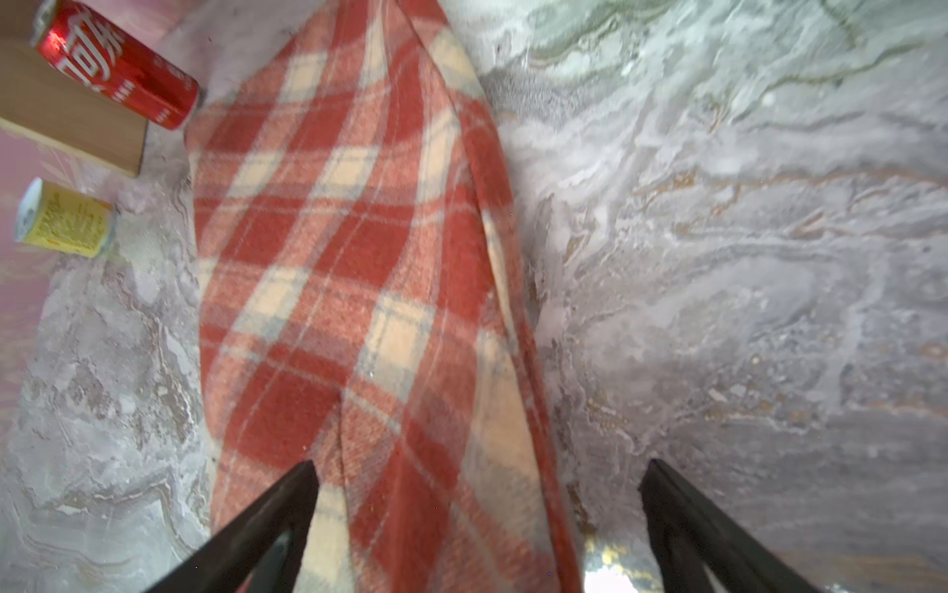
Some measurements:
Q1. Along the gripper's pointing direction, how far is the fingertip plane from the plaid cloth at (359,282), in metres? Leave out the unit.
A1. 0.108

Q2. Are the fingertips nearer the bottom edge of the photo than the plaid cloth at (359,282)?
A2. yes

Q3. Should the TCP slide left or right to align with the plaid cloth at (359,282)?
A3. left

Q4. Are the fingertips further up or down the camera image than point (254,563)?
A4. up

